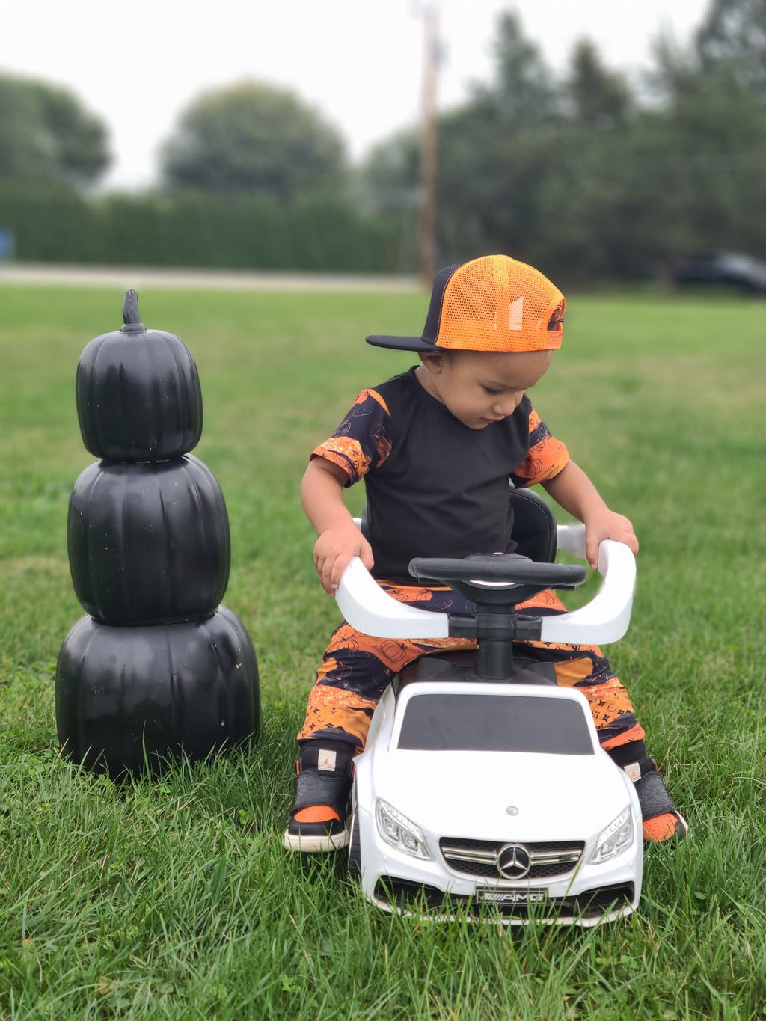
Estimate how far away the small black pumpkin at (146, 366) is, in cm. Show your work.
Edges: (132, 289), (132, 462)
Real span ~ 39.7 cm
Span in pixels = 462 - 289 = 173 px
Focal length ~ 1010 px
Depth = focal length * real span / span in pixels = 1010 * 39.7 / 173 = 231.8 cm
